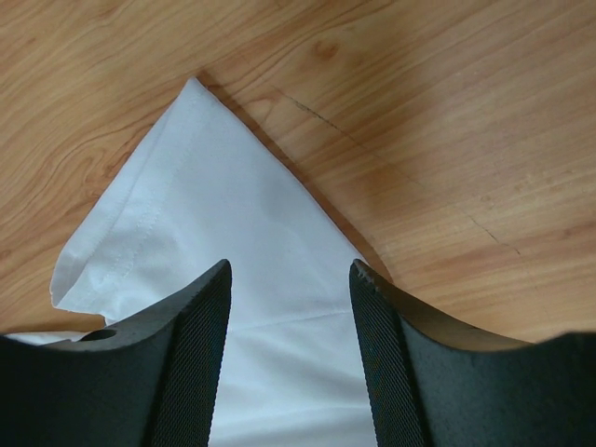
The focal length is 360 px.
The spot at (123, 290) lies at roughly 21 cm from the camera.
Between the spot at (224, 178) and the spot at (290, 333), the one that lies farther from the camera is the spot at (290, 333).
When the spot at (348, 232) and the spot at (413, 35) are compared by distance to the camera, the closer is the spot at (413, 35).
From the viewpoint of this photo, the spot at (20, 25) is 17 cm away.
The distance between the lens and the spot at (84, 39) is 16 cm.
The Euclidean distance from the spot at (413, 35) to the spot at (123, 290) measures 20 cm.
